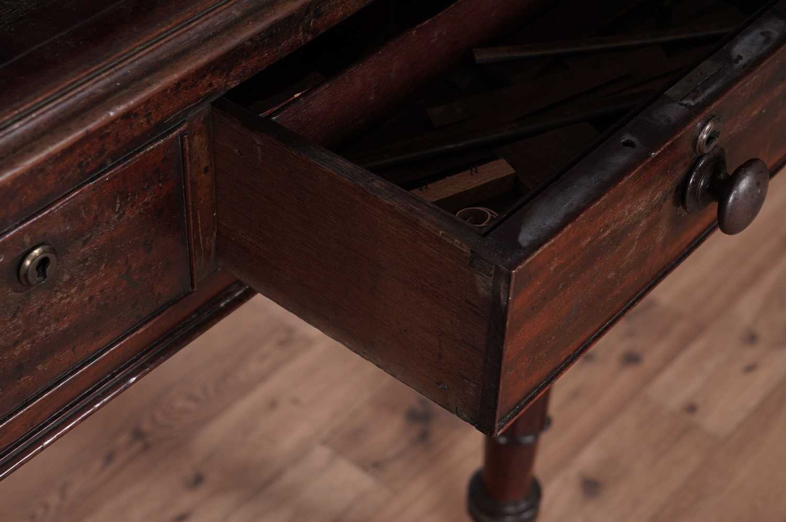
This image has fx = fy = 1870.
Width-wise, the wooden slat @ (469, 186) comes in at 2 centimeters.
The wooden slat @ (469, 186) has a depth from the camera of 107 centimeters.
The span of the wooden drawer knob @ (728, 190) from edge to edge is 4 centimeters.
